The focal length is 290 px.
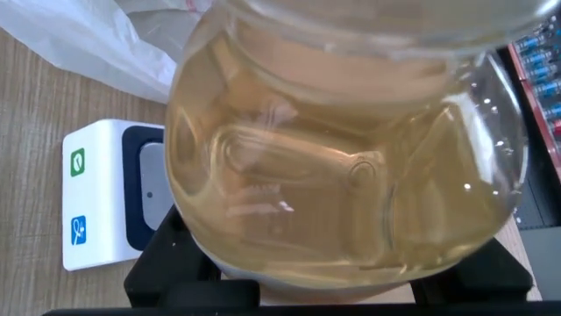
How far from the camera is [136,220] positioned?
179 millimetres

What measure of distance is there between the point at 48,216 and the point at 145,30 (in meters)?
0.19

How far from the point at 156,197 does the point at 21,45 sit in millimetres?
145

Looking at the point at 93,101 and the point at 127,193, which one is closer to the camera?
the point at 127,193

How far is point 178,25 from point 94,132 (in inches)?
7.67

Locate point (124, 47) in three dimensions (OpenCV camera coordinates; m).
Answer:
(-0.103, -0.071, 0.192)

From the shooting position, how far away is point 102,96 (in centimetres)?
24.1

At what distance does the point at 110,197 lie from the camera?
0.17m

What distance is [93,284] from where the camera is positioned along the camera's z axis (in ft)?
0.66

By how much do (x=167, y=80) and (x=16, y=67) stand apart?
9.9 cm

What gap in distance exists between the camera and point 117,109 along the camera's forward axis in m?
0.25

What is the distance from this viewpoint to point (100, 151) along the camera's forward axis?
18.4 centimetres

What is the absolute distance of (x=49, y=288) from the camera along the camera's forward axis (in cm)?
18.4

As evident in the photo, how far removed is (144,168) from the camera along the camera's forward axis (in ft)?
0.64

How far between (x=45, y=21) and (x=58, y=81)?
0.06m

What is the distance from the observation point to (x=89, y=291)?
0.20m

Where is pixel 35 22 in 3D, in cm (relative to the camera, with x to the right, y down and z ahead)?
(-14.9, -8.0, 17.7)

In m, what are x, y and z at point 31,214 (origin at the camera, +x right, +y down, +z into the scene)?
(-0.160, 0.040, 0.185)

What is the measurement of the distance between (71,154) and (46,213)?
0.139 ft
